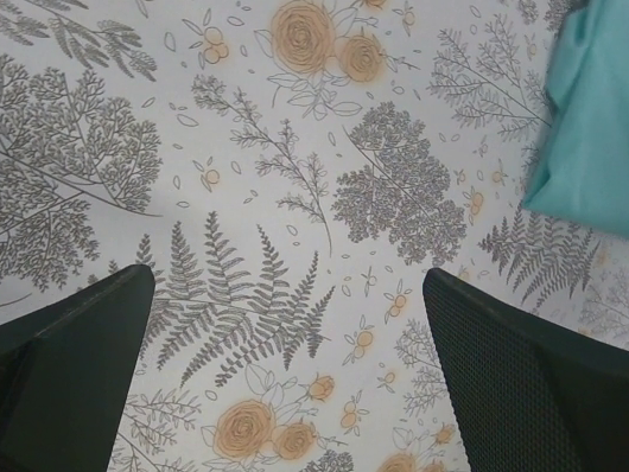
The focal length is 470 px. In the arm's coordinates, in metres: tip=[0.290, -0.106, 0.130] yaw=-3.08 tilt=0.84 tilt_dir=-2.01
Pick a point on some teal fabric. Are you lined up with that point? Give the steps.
Teal fabric: at (604, 177)
Spot straight below the gripper: (184, 224)
Error right in the picture ~ 0.319 m
Error up in the picture ~ 0.019 m
Picture right, in the arm's axes = (cos(yaw), sin(yaw)) = (cos(-3.08), sin(-3.08)) = (-0.998, -0.062)
Picture up, in the arm's axes = (-sin(yaw), cos(yaw)) = (0.062, -0.998)
Move = error right * picture right + error up * picture up = 0.319 * (-0.998, -0.062) + 0.019 * (0.062, -0.998) = (-0.317, -0.039) m
Goal = tip + move = (0.290, -0.106) + (-0.317, -0.039) = (-0.027, -0.145) m
Distance to move = sqrt((-0.317)**2 + (-0.039)**2) = 0.319 m
Lined up (within 0.02 m)? 0.319 >= 0.02, so no
